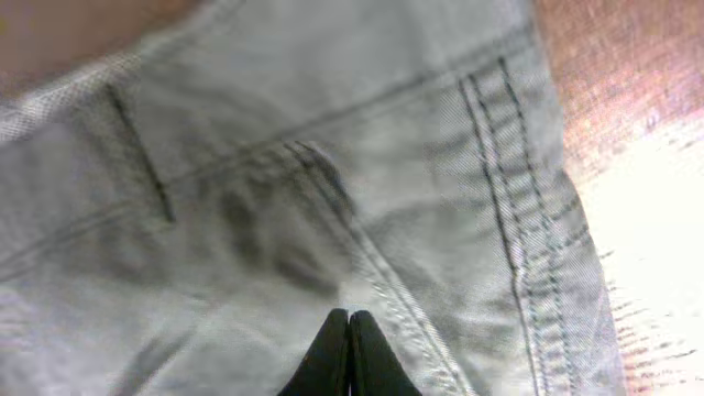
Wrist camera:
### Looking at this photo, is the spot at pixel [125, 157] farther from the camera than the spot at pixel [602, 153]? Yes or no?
Yes

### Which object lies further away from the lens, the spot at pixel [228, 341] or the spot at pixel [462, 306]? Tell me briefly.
The spot at pixel [228, 341].

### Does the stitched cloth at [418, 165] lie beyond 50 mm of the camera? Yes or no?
Yes

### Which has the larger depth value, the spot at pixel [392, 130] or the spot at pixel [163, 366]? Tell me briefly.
The spot at pixel [163, 366] is further away.

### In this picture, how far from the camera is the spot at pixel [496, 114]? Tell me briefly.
Around 94 mm.

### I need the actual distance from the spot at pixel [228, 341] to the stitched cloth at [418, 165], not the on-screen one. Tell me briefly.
I get 99 mm.

